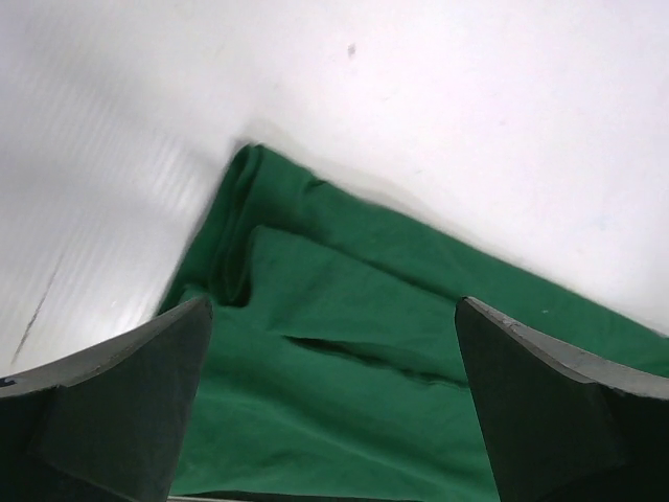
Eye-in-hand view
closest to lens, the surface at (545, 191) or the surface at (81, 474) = The surface at (81, 474).
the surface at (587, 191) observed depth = 36.3 cm.
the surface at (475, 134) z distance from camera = 28.8 cm.
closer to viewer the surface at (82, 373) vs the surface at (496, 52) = The surface at (82, 373).
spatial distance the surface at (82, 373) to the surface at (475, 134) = 27.9 cm.
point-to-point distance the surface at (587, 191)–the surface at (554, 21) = 14.8 cm.
